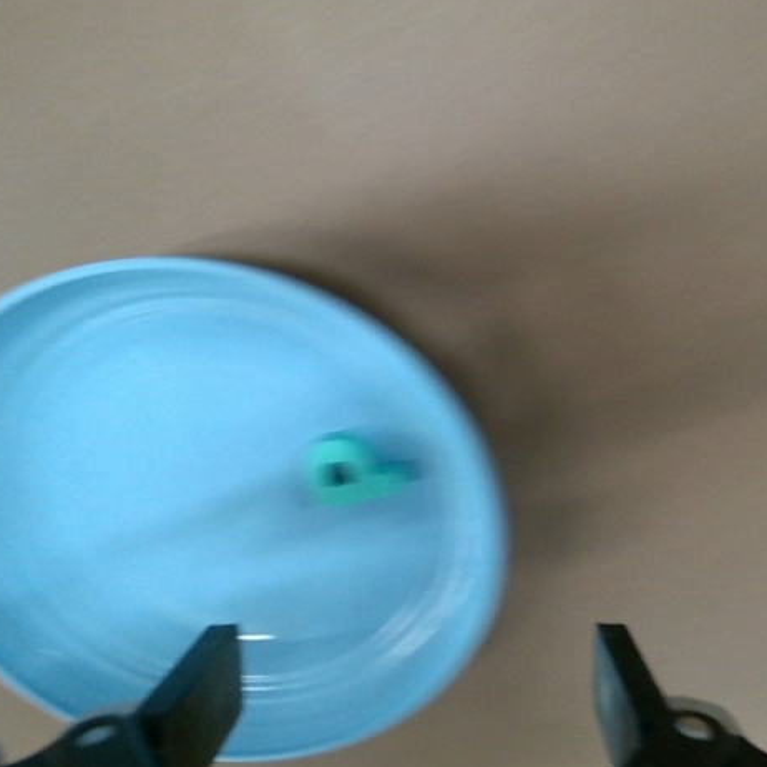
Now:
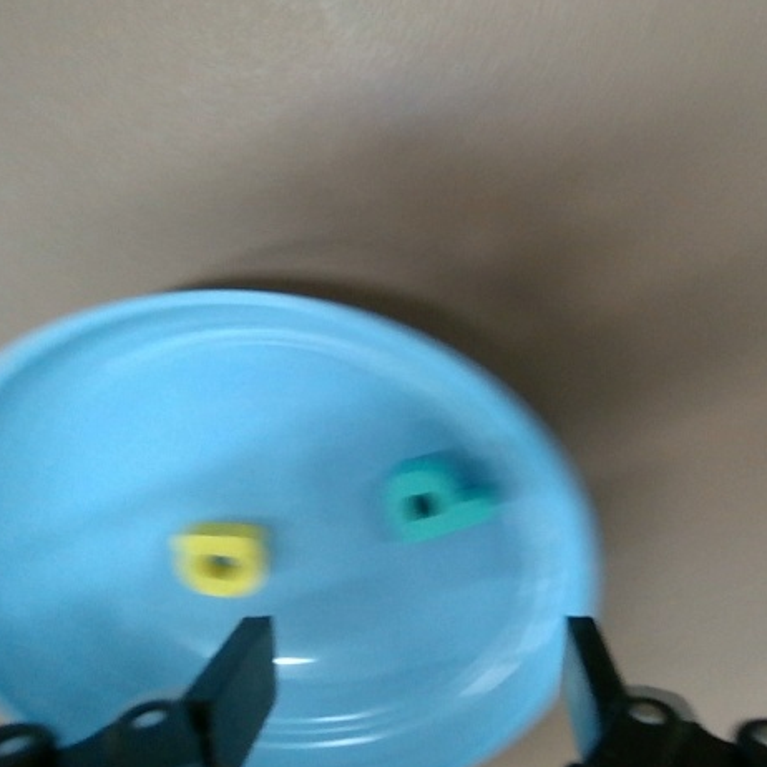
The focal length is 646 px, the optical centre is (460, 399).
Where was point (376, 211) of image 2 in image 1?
[329, 204]
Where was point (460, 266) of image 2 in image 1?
[401, 255]
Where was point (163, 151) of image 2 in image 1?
[151, 144]
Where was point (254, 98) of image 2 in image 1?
[230, 103]
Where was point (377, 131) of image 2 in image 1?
[332, 136]
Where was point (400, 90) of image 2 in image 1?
[353, 102]
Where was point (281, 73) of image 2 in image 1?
[253, 84]
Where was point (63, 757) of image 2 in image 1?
on the gripper
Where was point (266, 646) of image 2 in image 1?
on the gripper
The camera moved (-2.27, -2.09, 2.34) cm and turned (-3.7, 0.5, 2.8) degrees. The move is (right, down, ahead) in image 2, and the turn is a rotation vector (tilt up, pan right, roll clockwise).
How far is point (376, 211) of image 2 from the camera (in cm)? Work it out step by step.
In image 1: (329, 204)
Lens distortion: small
Corrected for the turn = (329, 204) rotated by (3.7, -0.5, -2.8) degrees = (310, 164)
Disparity in x = 310 - 376 = -66 px
Pixels from centre = 310 - 460 = -150 px
Depth = (focal length · move right - pixels from centre · move ahead) / disparity = (646 · (-2.27) - (-150) · 2.34) / (-66) = (-1466.42 - (-351)) / (-66) = -1115.42 / (-66) = 16.9 cm
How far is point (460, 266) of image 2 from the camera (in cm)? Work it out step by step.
In image 1: (401, 255)
Lens distortion: small
Corrected for the turn = (401, 255) rotated by (3.7, -0.5, -2.8) degrees = (386, 214)
Disparity in x = 386 - 460 = -74 px
Pixels from centre = 386 - 460 = -74 px
Depth = (focal length · move right - pixels from centre · move ahead) / disparity = (646 · (-2.27) - (-74) · 2.34) / (-74) = (-1466.42 - (-173.16)) / (-74) = -1293.26 / (-74) = 17.5 cm
